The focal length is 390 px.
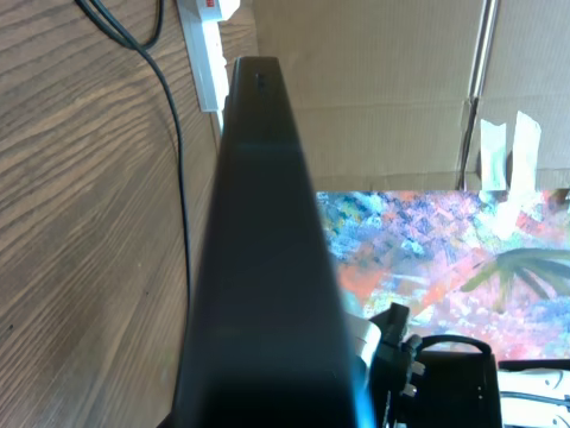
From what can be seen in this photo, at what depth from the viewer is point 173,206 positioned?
387 millimetres

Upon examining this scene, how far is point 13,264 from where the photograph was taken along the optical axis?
0.192m

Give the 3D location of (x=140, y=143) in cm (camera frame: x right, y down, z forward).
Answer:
(-12.3, -6.0, 32.1)

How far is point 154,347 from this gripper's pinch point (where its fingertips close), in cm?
28.3

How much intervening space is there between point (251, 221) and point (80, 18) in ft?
0.863

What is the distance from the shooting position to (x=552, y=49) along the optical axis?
0.748 m

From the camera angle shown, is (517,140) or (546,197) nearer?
(517,140)

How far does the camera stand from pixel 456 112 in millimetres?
824

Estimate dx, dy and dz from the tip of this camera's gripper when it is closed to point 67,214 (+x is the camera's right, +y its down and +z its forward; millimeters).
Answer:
(-129, -34, 137)

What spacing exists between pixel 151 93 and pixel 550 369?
0.503 meters

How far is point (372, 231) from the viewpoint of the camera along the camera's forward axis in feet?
3.334

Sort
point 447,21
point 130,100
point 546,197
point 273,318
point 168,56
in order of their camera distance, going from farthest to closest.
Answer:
point 546,197 > point 447,21 > point 168,56 > point 130,100 > point 273,318

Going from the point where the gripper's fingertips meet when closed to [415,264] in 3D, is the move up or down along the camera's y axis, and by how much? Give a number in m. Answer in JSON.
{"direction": "down", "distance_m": 0.102}

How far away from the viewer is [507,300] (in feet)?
3.604

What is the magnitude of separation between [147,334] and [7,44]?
9.42 inches

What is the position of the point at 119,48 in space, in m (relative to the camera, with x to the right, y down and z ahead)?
(-0.128, -0.128, 0.289)

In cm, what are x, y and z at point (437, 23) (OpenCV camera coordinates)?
(28.6, -35.9, 74.2)

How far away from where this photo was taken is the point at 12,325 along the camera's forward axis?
19.0 cm

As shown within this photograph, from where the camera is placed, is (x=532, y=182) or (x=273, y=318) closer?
(x=273, y=318)

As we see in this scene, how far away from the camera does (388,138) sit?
867 millimetres

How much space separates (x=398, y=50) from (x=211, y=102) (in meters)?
0.479

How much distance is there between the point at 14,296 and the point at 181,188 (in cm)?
22.2

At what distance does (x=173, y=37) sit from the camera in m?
0.386

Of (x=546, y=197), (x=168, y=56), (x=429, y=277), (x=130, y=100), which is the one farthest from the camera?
(x=429, y=277)

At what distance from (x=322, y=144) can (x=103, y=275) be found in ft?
2.244

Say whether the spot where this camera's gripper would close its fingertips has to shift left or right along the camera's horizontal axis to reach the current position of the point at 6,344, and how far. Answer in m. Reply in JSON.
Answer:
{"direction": "left", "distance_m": 0.135}

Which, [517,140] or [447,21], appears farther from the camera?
[517,140]
